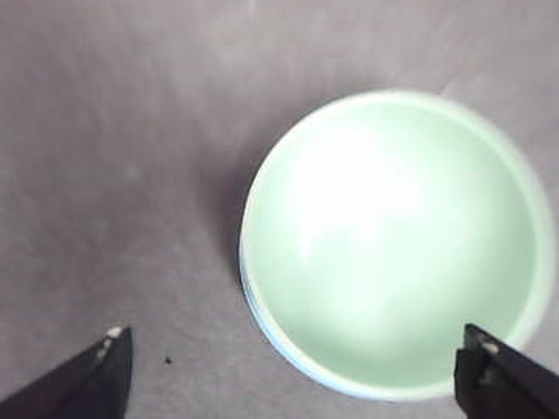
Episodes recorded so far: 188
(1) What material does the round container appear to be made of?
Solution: Apparently smooth plastic or glazed ceramic.
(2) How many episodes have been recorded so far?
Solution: A total of 188 episodes have been recorded so far.
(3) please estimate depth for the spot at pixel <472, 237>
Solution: roughly 36.9 centimetres
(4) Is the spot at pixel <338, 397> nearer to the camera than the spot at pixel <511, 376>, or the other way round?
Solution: the spot at pixel <511, 376>
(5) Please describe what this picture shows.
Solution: The picture shows a round, pale green bowl on a greyish surface, with two dark gripper fingers visible at the lower edges of the frame.
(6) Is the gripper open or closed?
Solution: Open.
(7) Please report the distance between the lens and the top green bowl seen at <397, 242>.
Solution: roughly 39.3 centimetres
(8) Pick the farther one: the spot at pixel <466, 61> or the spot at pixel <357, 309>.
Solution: the spot at pixel <466, 61>
